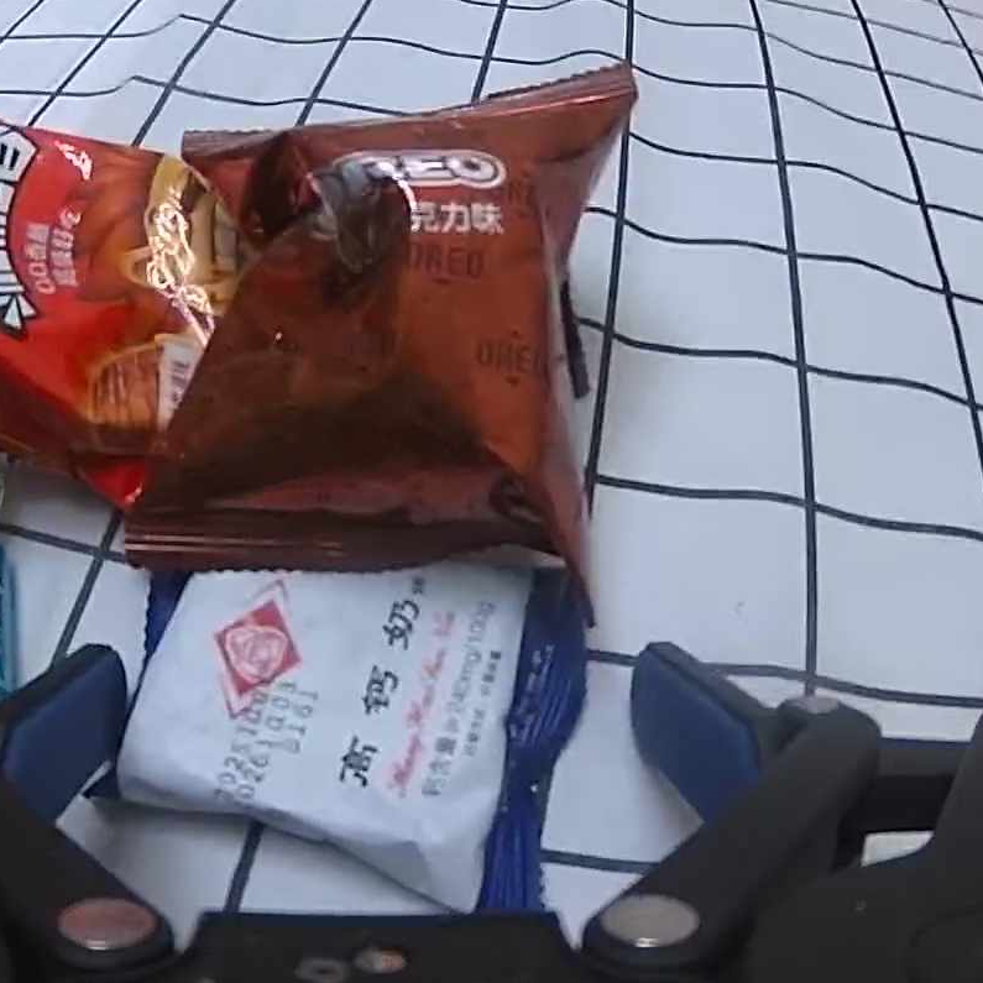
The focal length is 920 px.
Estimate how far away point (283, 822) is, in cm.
13.6
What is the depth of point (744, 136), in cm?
24.7
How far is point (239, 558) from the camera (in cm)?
15.4
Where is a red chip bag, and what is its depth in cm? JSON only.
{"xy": [27, 291], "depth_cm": 16.6}
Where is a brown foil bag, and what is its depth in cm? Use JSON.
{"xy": [371, 408], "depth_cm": 13.4}
